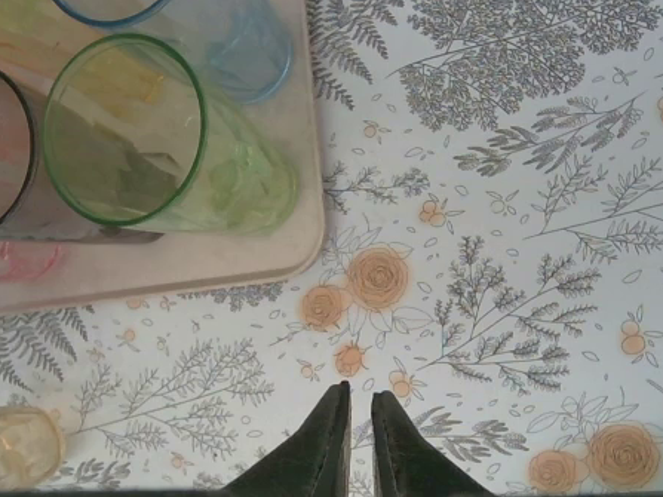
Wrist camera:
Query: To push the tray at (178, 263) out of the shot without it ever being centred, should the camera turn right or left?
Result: right
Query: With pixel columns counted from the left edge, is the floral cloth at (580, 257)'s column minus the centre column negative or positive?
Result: positive
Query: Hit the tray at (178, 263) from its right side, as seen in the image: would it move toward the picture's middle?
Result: no
